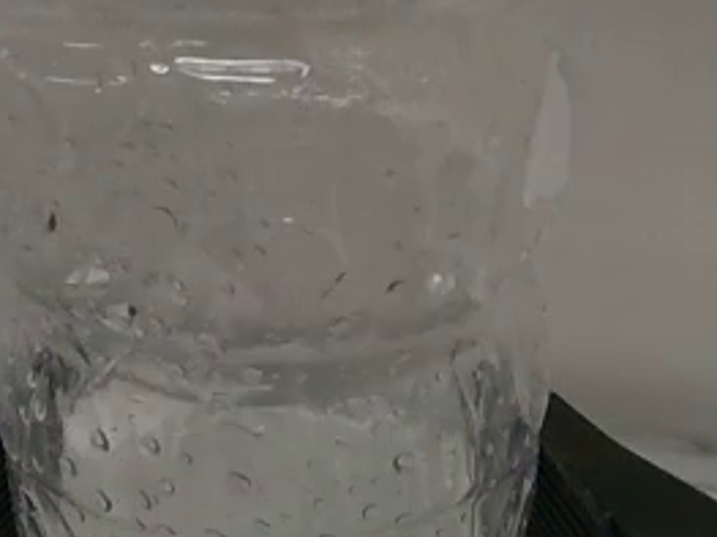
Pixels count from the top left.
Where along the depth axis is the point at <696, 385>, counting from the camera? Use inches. Close to 24.3 inches.
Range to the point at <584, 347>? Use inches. The depth is 24.8 inches.
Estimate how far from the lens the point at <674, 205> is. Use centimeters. Depth: 51.9 centimeters.
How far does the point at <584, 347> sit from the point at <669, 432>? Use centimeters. approx 8.4 centimeters
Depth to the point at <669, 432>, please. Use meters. Around 0.661 meters.
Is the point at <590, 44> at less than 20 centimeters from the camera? No
